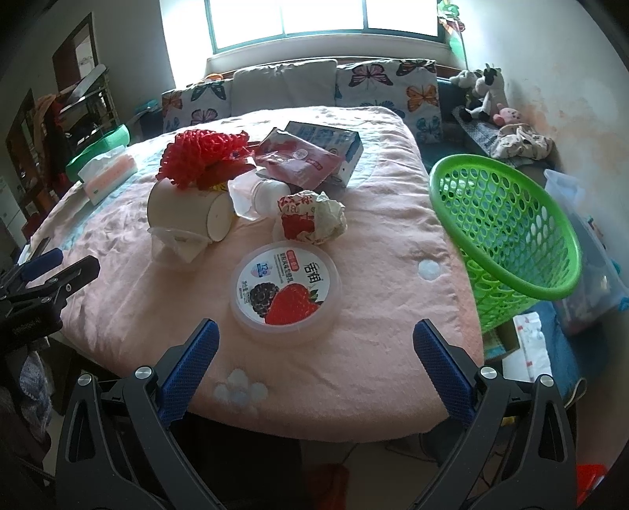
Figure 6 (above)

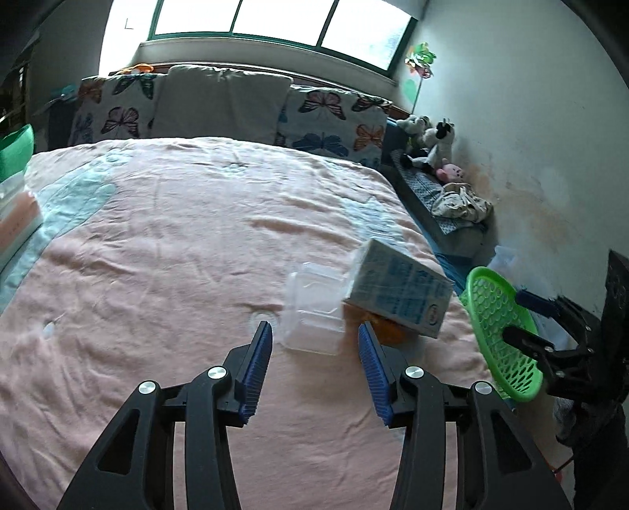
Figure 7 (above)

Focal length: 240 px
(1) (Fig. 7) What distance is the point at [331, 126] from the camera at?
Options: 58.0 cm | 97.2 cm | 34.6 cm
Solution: 97.2 cm
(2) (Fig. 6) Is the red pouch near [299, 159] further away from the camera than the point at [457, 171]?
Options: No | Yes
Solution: No
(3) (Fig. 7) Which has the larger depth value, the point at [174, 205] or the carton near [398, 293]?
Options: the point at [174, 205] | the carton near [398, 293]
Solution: the point at [174, 205]
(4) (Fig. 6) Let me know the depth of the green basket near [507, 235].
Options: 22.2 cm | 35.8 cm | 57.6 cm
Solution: 35.8 cm
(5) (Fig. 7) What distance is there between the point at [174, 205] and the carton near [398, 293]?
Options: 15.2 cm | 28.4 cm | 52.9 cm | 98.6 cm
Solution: 28.4 cm
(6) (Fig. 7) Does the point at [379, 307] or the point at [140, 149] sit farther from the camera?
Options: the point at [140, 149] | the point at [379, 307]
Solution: the point at [140, 149]
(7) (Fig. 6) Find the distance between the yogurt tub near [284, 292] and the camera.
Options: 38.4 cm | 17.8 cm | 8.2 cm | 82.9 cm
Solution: 17.8 cm
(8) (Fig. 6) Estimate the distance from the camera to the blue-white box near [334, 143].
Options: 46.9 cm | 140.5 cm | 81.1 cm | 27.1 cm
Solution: 27.1 cm
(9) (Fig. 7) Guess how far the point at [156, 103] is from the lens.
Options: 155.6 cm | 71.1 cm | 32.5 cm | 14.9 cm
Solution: 71.1 cm
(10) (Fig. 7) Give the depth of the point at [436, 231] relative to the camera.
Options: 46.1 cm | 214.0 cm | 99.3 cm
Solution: 99.3 cm
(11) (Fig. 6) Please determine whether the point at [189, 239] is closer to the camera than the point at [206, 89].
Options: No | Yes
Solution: Yes
